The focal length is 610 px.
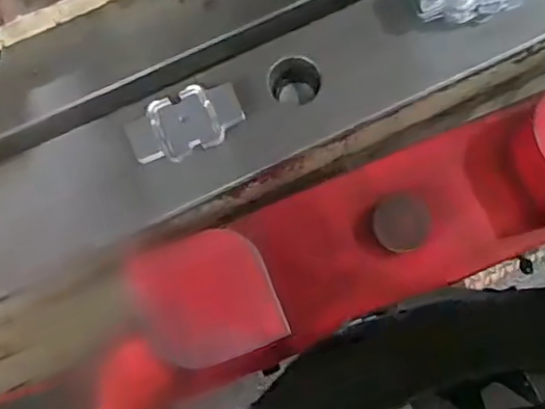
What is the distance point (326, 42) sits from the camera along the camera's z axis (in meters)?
0.600

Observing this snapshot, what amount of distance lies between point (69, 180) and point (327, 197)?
25.4 centimetres

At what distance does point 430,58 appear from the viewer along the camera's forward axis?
61.5 centimetres

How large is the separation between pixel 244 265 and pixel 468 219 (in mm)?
248

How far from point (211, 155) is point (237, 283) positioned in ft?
0.432

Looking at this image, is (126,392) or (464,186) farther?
(464,186)

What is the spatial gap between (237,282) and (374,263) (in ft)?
0.549

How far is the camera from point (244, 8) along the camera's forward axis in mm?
616

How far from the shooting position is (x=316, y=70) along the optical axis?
594 mm

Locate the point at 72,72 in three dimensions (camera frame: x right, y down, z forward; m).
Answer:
(-0.190, -0.130, 0.612)

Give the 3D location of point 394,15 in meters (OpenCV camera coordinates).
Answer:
(0.122, -0.188, 0.581)

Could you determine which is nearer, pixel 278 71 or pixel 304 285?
pixel 278 71

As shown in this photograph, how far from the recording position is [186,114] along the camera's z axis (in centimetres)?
59.9

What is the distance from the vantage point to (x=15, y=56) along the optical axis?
63.5 cm

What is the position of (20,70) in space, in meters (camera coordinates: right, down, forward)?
(-0.247, -0.136, 0.635)

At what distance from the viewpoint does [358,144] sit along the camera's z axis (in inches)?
24.51

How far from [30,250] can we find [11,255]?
0.68 inches

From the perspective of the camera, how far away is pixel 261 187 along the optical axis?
2.029ft

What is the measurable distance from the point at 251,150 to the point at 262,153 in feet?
0.040

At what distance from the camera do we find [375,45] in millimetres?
596
